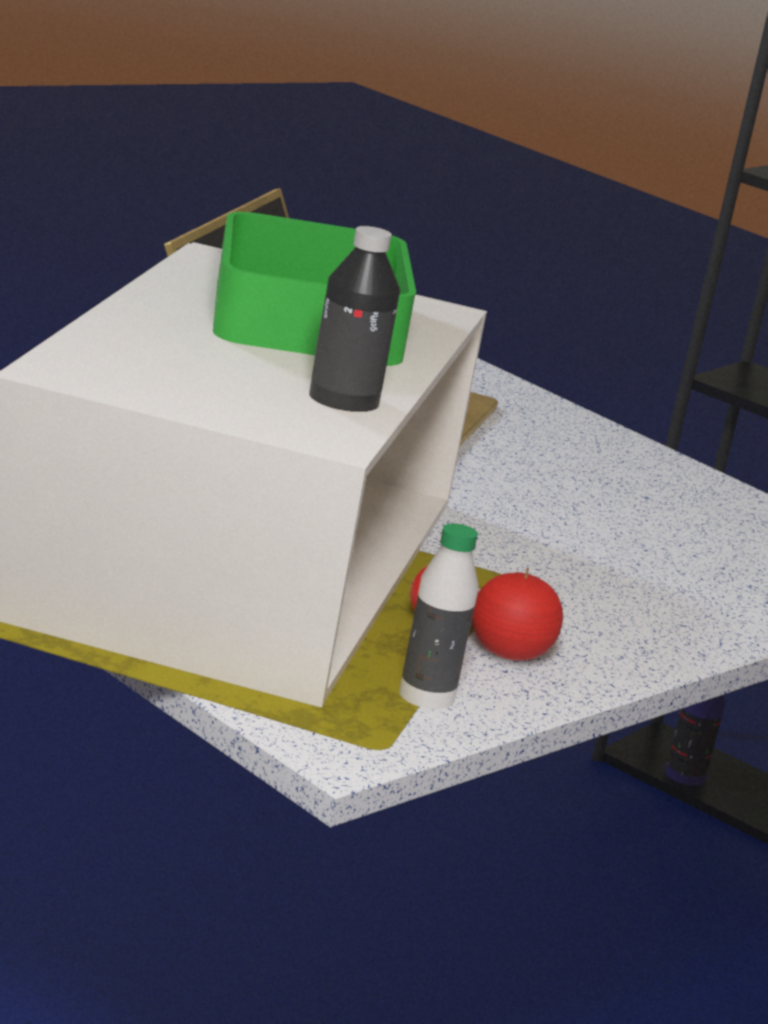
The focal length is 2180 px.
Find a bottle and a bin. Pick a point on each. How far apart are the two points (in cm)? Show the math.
Bottle: pixel (442, 621), depth ≈ 182.0 cm
Bin: pixel (290, 301), depth ≈ 196.6 cm
Difference in the image plane ≈ 31.0 cm
Depth difference = 196.6 - 182.0 = 14.6 cm
Distance = √(difference in the image plane² + depth difference²) = √(31.0² + 14.6²) = 34.3 cm
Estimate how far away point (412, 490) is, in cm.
228.6
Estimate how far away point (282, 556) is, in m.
1.780
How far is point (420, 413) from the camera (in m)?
2.256
